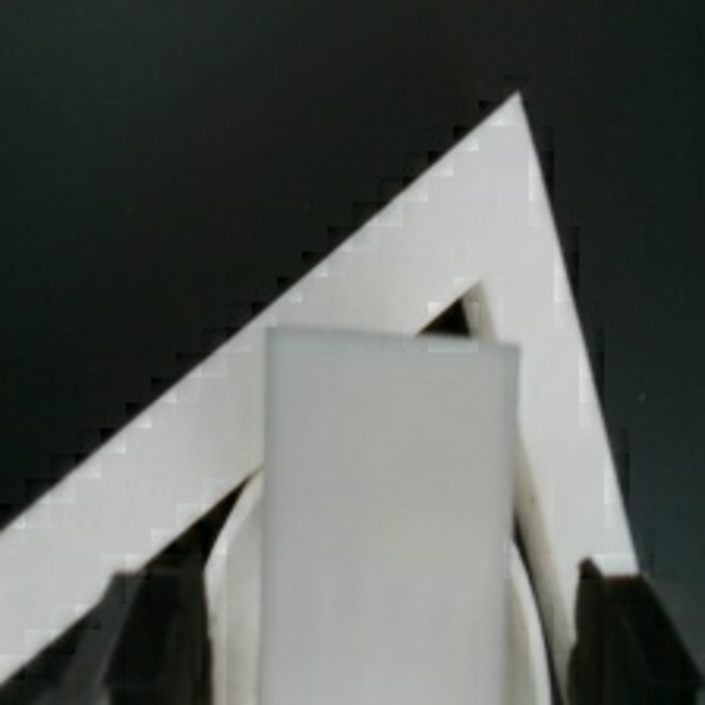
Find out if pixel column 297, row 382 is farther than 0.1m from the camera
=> No
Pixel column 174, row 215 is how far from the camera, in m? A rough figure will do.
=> The z-distance from the camera to pixel column 174, row 215 is 0.16m.
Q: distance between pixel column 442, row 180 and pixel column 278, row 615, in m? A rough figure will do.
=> Measured in 3D, the distance from pixel column 442, row 180 to pixel column 278, row 615 is 0.08m.
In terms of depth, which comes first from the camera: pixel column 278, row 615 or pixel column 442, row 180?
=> The nearer to the camera, of pixel column 278, row 615 and pixel column 442, row 180, is pixel column 278, row 615.
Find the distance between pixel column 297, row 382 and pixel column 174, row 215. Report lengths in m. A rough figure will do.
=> The Euclidean distance from pixel column 297, row 382 to pixel column 174, row 215 measures 0.10m.
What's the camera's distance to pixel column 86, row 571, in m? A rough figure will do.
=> In camera coordinates, pixel column 86, row 571 has a depth of 0.13m.
